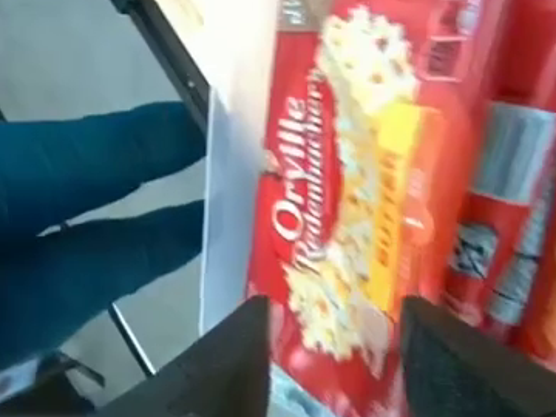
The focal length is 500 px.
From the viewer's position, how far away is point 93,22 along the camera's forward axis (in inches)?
61.02

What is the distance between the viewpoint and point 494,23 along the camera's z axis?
0.444 feet

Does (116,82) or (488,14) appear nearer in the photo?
(488,14)

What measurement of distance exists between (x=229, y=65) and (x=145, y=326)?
167.7cm

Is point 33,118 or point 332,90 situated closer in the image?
point 332,90

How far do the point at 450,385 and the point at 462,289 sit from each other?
9.2 centimetres

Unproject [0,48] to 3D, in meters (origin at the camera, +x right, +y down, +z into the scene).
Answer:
(-1.042, -0.600, 1.915)

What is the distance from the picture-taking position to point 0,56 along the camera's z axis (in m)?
1.930

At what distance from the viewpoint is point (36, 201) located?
2.360ft

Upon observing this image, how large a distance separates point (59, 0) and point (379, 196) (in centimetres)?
176.9

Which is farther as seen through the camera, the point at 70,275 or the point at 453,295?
the point at 70,275

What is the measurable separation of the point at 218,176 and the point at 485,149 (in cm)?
9.8

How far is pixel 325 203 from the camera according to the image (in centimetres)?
17.6

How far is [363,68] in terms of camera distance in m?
0.161

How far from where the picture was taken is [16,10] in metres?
1.792

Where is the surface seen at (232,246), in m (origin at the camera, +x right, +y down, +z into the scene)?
(-0.019, 0.016, 0.208)

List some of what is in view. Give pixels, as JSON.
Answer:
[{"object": "popcorn bags", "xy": [406, 201]}]

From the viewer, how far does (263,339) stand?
87 mm
